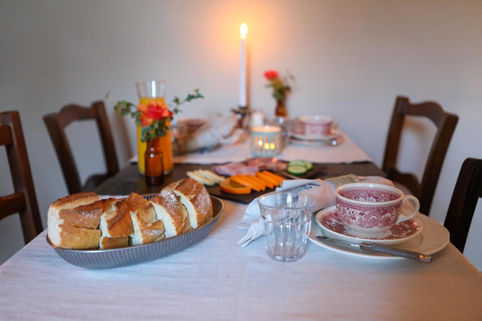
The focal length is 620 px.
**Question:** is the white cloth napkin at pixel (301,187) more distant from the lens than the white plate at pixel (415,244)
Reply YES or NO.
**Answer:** YES

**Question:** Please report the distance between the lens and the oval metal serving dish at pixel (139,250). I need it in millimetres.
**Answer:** about 883 millimetres

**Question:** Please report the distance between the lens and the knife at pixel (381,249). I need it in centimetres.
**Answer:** about 89.4 centimetres

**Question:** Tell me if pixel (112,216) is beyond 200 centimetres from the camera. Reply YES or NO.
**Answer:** NO

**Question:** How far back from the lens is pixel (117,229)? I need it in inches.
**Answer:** about 34.7 inches

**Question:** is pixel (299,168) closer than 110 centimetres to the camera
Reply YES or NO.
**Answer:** NO

